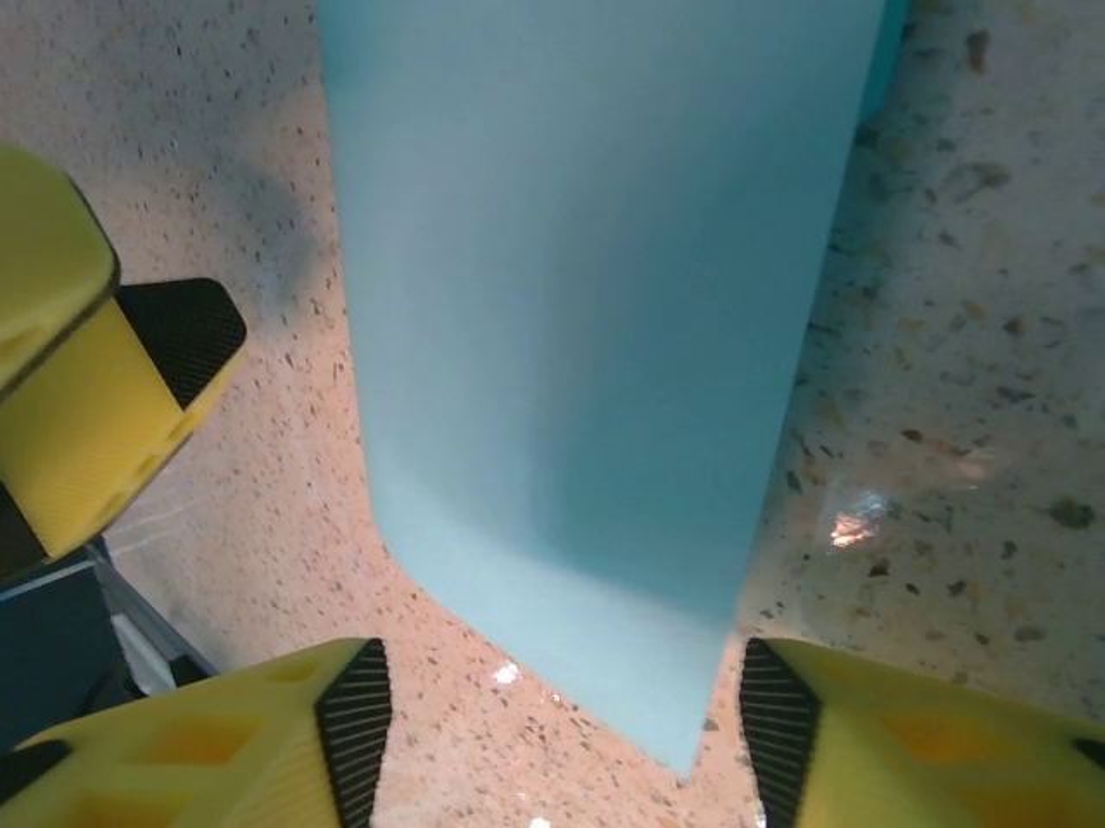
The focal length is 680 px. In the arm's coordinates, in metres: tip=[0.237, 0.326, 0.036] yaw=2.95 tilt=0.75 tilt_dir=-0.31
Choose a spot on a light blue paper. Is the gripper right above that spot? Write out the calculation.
Light blue paper: pixel (589, 188)
Spot straight below the gripper: (678, 584)
Offset right in the image ≈ -0.019 m
Offset up in the image ≈ 0.061 m
Image right, in the arm's axes = (cos(yaw), sin(yaw)) = (cos(2.95), sin(2.95)) = (-0.982, 0.190)
Image up, in the arm's axes = (-sin(yaw), cos(yaw)) = (-0.190, -0.982)
Move = offset right × image right + offset up × image up = -0.019 × (-0.982, 0.190) + 0.061 × (-0.190, -0.982) = (0.007, -0.064) m
Target = tip + move = (0.237, 0.326) + (0.007, -0.064) = (0.244, 0.262) m
Length of the move = √(0.007² + (-0.064)²) = 0.064 m
Lined up (within 0.02 m)? 0.064 ≥ 0.02, so no
